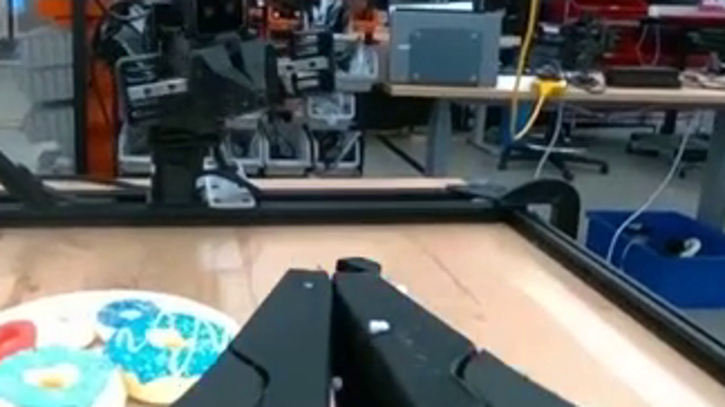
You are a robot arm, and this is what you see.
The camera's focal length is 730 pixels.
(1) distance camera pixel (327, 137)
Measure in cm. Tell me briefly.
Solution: It's about 229 centimeters away.
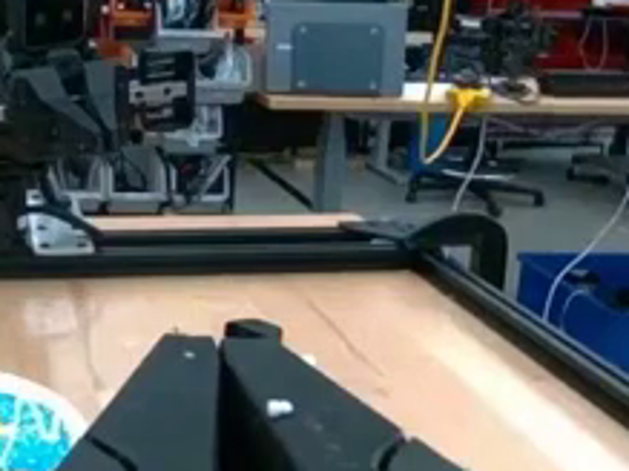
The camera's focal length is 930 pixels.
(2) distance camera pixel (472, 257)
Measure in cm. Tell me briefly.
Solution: It's about 85 centimeters away.
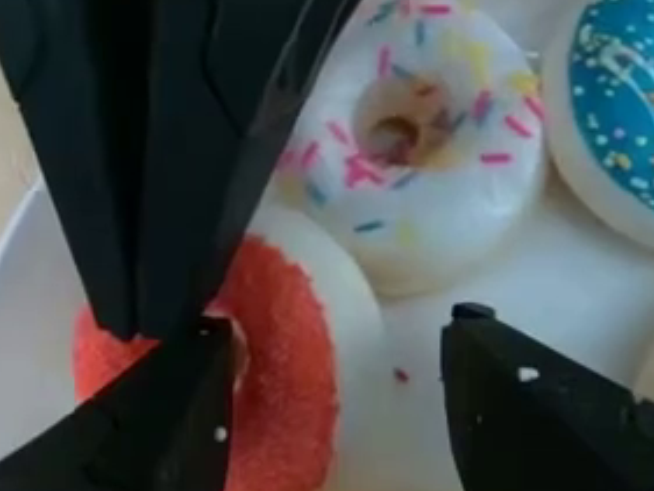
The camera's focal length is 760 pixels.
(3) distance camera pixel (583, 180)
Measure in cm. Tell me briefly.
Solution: It's about 12 centimeters away.
